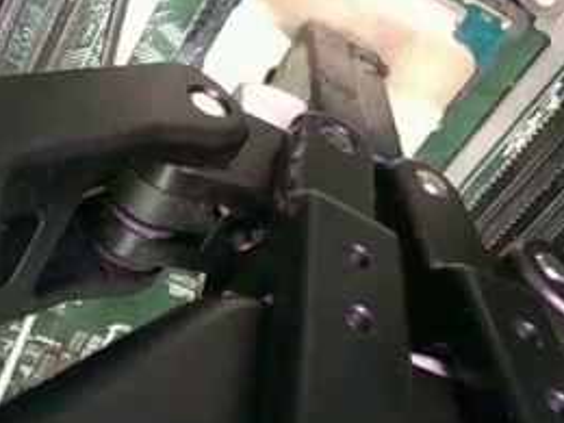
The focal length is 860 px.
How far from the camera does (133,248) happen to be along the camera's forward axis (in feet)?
0.358

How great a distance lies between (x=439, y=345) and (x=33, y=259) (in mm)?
48

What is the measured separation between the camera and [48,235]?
99mm

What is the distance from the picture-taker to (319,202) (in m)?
0.098

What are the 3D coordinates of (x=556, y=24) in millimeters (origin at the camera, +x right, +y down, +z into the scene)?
(50, -34, 154)

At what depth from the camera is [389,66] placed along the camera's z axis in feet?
0.504

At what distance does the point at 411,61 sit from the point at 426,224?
0.150 feet

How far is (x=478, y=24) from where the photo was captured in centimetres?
15.0

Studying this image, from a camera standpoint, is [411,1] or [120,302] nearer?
[411,1]

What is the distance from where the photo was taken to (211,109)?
111 millimetres

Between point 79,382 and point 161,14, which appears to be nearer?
point 79,382

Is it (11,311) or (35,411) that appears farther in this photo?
(11,311)

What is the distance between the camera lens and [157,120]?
10.1 centimetres

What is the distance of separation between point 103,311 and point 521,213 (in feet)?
0.323

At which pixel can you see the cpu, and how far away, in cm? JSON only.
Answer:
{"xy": [274, 14], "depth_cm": 14.7}

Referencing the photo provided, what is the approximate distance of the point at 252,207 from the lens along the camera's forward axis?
0.362 ft

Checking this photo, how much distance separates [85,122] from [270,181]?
1.12 inches

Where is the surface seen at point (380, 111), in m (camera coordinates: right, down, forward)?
(0.017, -0.017, 0.144)
